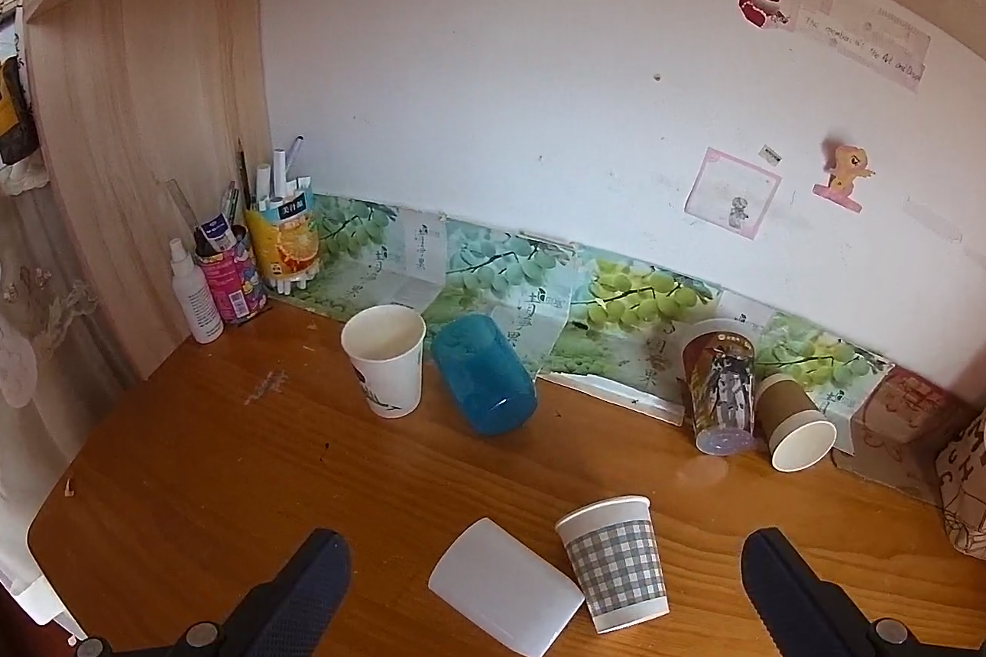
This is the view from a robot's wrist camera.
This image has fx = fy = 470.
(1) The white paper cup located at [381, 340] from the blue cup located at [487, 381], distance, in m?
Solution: About 0.102 metres.
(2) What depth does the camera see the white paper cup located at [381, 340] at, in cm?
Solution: About 39.5 centimetres.
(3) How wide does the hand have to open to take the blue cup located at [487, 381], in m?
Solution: About 0.066 metres.
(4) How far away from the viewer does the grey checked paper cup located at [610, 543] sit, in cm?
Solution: About 30.1 centimetres.
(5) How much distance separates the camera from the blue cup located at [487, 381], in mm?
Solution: About 398 millimetres.
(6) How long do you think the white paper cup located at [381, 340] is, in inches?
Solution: About 4.0 inches.
